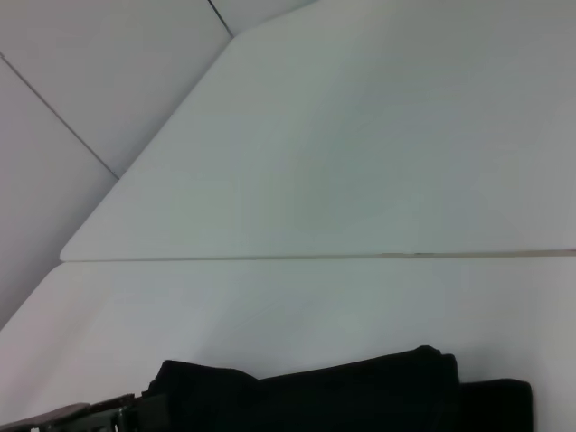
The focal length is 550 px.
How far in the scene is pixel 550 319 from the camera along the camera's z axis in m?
0.323

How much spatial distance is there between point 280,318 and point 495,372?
182 mm

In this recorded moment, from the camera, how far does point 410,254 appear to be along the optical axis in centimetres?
42.2

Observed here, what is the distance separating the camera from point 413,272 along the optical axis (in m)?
0.407

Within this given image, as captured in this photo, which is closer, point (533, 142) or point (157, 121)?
point (533, 142)

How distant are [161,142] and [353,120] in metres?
0.403

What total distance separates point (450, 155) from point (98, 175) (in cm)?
61.1

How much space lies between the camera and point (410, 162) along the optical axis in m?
0.504

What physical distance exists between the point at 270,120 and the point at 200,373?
0.408 meters

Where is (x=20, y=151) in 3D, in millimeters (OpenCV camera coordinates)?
(-388, -94, 806)

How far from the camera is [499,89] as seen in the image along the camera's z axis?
0.511 m

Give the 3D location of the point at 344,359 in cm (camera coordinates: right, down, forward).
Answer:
(3.9, 10.0, 38.4)

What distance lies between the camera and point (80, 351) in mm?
583

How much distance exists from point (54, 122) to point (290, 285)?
549 mm

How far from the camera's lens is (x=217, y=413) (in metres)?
0.383

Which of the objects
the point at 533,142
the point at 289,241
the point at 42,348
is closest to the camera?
the point at 533,142

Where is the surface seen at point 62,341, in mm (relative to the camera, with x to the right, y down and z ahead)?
(-252, 140, 620)

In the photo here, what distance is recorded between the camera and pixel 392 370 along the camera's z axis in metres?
0.339

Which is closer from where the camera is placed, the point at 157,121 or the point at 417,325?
the point at 417,325

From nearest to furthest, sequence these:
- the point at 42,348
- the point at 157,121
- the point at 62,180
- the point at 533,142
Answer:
1. the point at 533,142
2. the point at 42,348
3. the point at 62,180
4. the point at 157,121

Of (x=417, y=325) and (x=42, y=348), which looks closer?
(x=417, y=325)

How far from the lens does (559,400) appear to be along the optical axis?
0.287 meters

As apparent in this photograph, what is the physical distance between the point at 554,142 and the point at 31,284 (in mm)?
727
